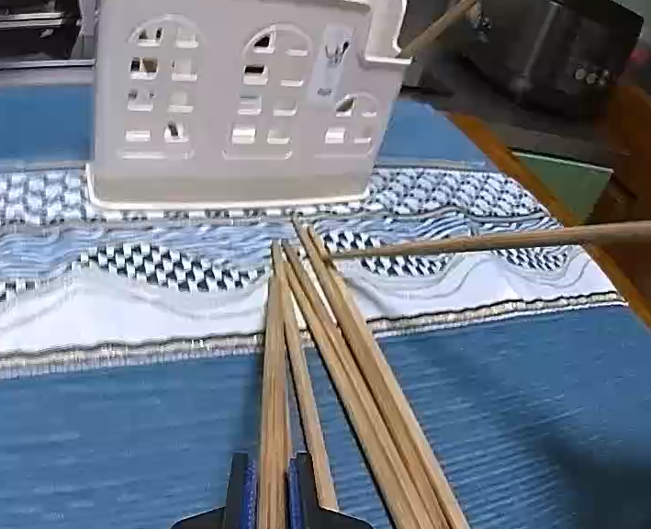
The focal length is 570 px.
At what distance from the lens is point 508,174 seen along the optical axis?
550mm

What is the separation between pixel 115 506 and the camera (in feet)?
0.613

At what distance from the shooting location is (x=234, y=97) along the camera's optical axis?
0.306 meters

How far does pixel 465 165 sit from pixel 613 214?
0.600 m

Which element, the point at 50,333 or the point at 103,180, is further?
the point at 103,180

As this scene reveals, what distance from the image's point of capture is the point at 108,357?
0.240 meters

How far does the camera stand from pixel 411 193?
433 mm

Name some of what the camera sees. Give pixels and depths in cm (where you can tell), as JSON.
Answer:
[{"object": "white holder", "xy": [242, 87], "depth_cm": 30.3}, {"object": "chopstick", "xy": [272, 377]}]

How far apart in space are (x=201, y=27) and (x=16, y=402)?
0.666 feet

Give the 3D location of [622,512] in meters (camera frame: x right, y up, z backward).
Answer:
(0.160, -0.124, -0.247)

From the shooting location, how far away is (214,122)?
0.313m

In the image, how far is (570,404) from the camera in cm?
29.8

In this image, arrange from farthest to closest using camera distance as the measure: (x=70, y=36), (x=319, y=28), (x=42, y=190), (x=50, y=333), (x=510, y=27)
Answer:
1. (x=510, y=27)
2. (x=70, y=36)
3. (x=42, y=190)
4. (x=319, y=28)
5. (x=50, y=333)

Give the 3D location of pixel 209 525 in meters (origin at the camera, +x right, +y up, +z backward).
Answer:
(-0.020, -0.045, -0.089)

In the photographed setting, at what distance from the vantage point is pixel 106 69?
0.892ft

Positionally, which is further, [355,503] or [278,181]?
[278,181]

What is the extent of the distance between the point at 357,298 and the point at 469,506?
0.132 m

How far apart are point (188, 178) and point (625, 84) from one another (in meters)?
0.910
